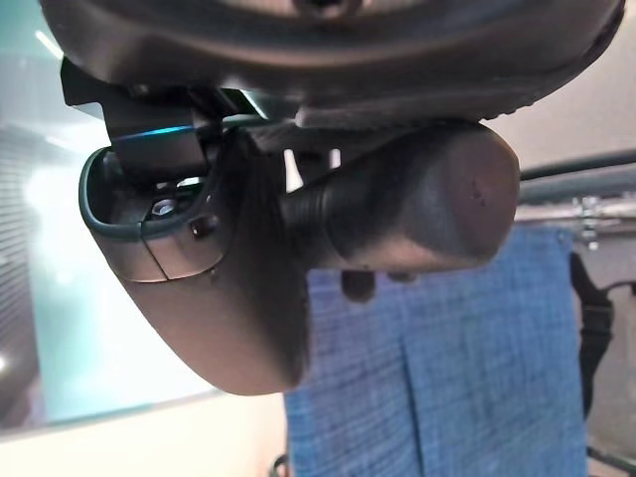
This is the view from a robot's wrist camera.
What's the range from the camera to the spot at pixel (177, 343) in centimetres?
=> 7.5 cm
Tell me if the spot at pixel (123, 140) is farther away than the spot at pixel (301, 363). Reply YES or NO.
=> NO
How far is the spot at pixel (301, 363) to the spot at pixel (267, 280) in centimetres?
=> 3.6 cm
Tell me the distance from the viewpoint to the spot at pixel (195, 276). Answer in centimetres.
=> 6.1 cm
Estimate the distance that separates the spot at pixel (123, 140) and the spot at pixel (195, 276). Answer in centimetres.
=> 2.9 cm
